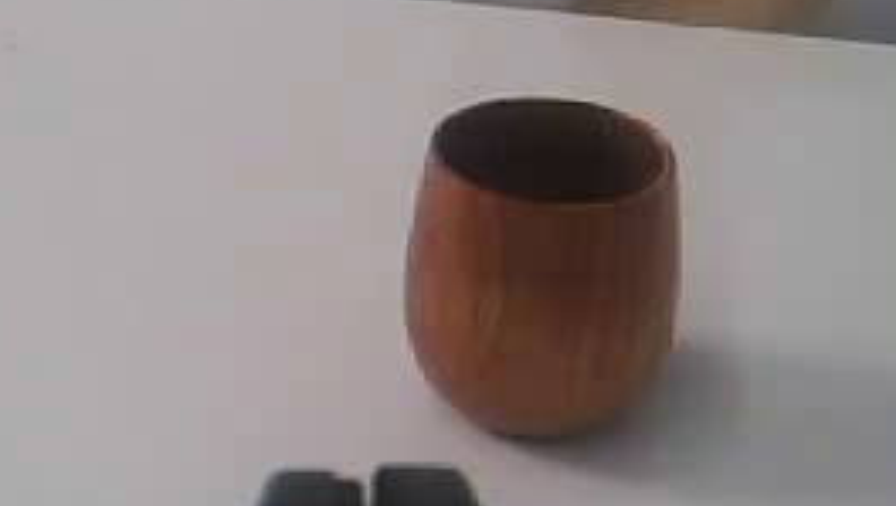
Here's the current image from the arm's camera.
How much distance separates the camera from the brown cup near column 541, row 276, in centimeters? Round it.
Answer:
42 centimeters
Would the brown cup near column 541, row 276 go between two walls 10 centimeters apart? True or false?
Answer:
true
